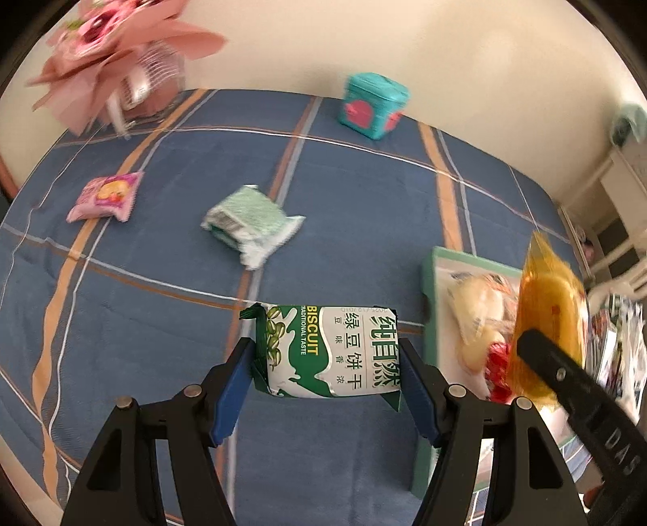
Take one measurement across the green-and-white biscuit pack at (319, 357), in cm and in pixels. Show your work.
Actual size ≈ 4.0 cm
Edges: (318, 398), (322, 306)
Apparent size = sqrt((322 - 318)^2 + (398 - 306)^2) = 92 px
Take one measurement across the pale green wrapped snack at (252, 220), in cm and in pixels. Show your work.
Actual size ≈ 5.5 cm
Edges: (229, 246), (272, 200)
Apparent size = sqrt((272 - 229)^2 + (246 - 200)^2) = 63 px
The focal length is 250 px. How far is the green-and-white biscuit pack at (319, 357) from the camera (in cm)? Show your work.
Distance from the camera = focal length * actual size / apparent size = 250 * 4.0 / 92 = 10.9 cm
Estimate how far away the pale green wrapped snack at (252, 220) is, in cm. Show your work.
Distance from the camera = focal length * actual size / apparent size = 250 * 5.5 / 63 = 21.8 cm
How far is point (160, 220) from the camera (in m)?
0.214
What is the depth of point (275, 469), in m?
0.145
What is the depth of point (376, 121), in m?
0.295
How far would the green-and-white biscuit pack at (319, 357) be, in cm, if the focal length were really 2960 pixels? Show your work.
Distance from the camera = focal length * actual size / apparent size = 2960 * 4.0 / 92 = 128.7 cm
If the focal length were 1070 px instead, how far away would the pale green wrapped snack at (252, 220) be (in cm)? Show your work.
Distance from the camera = focal length * actual size / apparent size = 1070 * 5.5 / 63 = 93.4 cm
